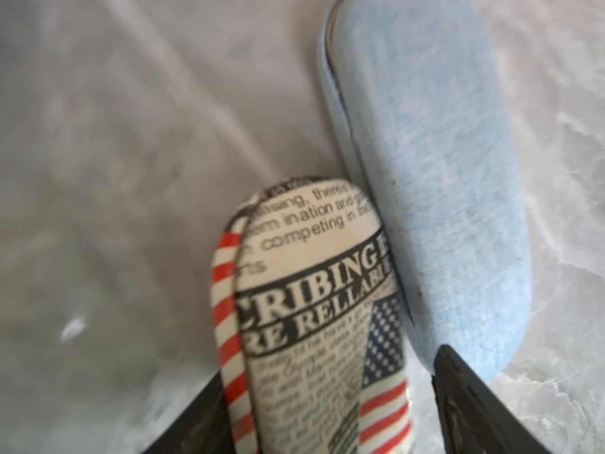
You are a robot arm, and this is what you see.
From the tips of the fingers, how far forward along the approach axis is the pale blue fabric-covered oblong case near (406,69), in cm? 3.5 centimetres
What's the sideways correction so the jaws line up with the pale blue fabric-covered oblong case, in cm? 2.0 centimetres to the right
Teleop check: in the wrist view, should I jog up or down to line up with the pale blue fabric-covered oblong case, and how far, in cm? 8.5 centimetres up
